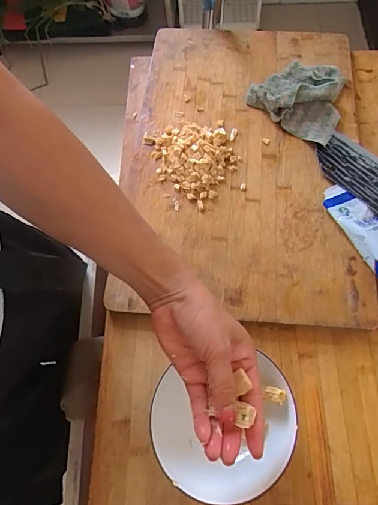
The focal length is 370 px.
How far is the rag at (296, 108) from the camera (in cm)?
57.3
